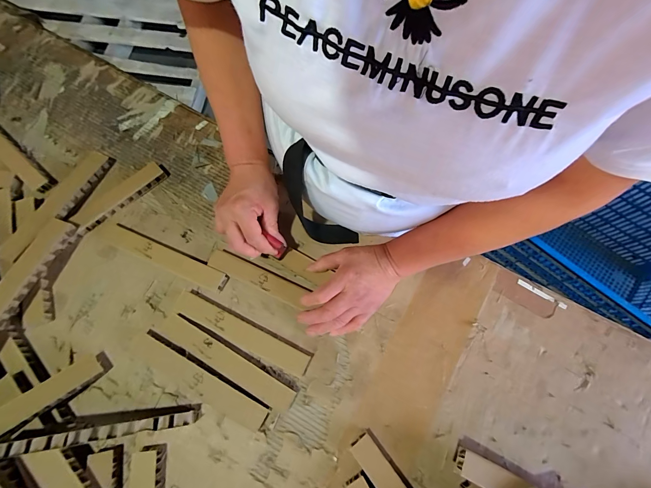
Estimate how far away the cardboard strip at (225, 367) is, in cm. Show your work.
Opposite edges: (164, 322), (290, 405)
True span ≈ 20.6 cm
Span in pixels = √((290 − 164)² + (405 − 322)²) = 151 px
Focal length ≈ 300 px
Distance from the camera = focal length × true span ÷ span in pixels = 300 × 20.6 ÷ 151 = 40.9 cm
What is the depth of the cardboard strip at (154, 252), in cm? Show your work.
Opposite edges: (100, 226), (224, 287)
True span ≈ 20.7 cm
Span in pixels = √((224 − 100)² + (287 − 226)²) = 138 px
Distance from the camera = focal length × true span ÷ span in pixels = 300 × 20.7 ÷ 138 = 45.0 cm
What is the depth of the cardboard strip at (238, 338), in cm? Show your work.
Opposite edges: (178, 300), (306, 370)
True span ≈ 20.3 cm
Span in pixels = √((306 − 178)² + (370 − 300)²) = 146 px
Distance from the camera = focal length × true span ÷ span in pixels = 300 × 20.3 ÷ 146 = 41.7 cm
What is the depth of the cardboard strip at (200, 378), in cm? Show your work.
Opposite edges: (133, 342), (262, 424)
True span ≈ 20.5 cm
Span in pixels = √((262 − 133)² + (424 − 342)²) = 153 px
Distance from the camera = focal length × true span ÷ span in pixels = 300 × 20.5 ÷ 153 = 40.2 cm
